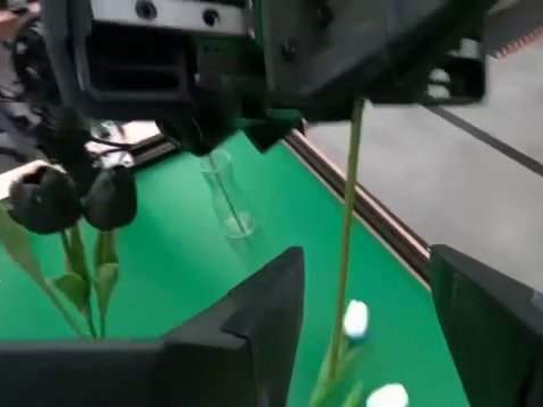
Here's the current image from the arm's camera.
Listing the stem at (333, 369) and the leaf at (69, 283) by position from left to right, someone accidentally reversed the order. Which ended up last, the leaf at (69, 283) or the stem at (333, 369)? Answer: The leaf.
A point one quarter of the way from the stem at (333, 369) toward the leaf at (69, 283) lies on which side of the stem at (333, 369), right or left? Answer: Left.
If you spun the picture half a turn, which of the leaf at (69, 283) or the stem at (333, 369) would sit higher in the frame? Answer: The stem.
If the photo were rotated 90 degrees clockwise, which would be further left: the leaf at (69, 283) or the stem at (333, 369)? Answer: The stem.
